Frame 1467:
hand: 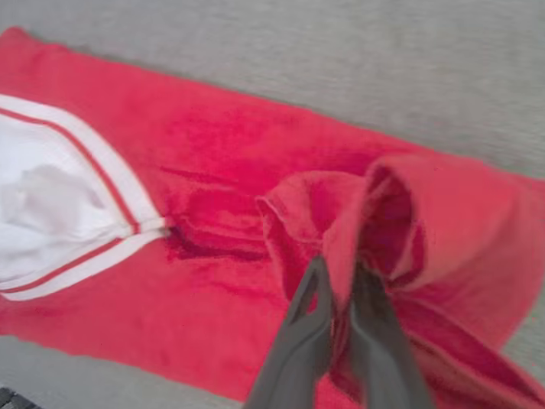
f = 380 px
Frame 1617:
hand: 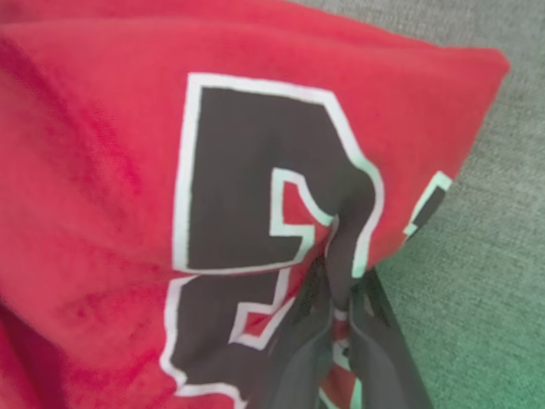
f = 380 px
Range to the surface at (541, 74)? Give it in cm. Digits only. 8.1
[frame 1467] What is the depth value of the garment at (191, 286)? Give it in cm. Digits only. 20.4
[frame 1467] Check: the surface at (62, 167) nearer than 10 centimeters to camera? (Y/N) N
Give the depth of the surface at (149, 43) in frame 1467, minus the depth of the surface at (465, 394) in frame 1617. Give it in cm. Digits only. 14.3
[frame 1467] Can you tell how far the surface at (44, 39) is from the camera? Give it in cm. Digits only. 25.5
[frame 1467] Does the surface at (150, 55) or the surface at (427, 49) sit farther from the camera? surface at (150, 55)
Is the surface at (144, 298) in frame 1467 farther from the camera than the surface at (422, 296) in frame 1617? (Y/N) Y
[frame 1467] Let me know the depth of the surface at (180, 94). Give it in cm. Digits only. 20.9
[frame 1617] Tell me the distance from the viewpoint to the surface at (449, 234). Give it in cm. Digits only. 8.6
